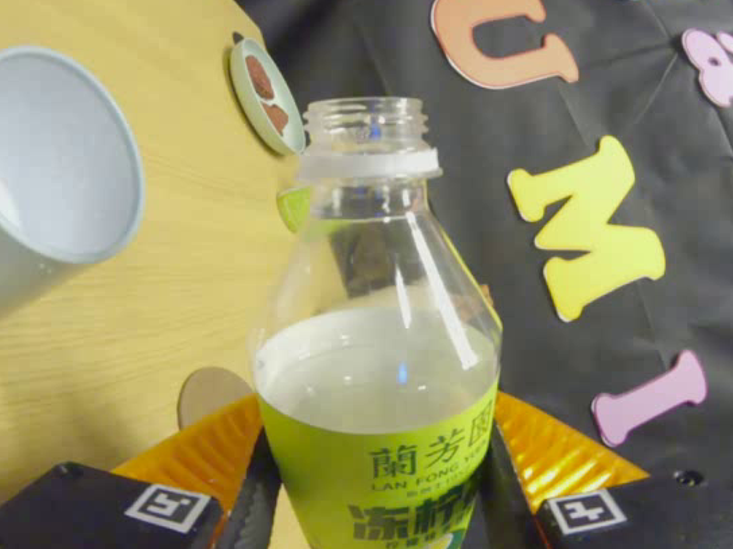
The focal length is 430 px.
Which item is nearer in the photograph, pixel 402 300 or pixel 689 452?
pixel 402 300

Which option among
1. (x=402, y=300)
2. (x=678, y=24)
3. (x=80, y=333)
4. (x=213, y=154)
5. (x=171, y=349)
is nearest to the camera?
(x=402, y=300)

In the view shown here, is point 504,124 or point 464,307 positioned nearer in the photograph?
point 464,307

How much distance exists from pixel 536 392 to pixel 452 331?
757 mm

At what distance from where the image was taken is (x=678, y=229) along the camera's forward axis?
70.4 centimetres

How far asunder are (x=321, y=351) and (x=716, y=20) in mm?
1277

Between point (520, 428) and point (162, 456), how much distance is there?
103 mm

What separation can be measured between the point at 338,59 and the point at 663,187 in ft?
2.36

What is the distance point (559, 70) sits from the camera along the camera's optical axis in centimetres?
70.8

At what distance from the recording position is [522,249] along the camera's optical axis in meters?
0.75

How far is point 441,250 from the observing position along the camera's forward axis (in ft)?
0.34

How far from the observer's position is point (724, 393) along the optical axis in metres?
0.68

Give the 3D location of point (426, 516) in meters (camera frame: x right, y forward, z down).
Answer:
(0.016, 0.104, 0.080)

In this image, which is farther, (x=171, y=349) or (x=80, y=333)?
(x=171, y=349)

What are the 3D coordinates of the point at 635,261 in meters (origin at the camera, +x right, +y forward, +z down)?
(0.513, 0.720, -0.012)

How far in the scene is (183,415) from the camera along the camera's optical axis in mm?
261

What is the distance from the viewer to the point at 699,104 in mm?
670

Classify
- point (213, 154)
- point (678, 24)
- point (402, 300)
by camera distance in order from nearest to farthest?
point (402, 300), point (213, 154), point (678, 24)

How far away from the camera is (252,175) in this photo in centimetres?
54.3

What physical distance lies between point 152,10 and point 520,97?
661 mm

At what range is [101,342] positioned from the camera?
0.22 metres

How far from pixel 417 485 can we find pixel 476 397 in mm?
31

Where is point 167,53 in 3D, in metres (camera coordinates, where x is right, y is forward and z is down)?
(-0.248, 0.420, -0.297)
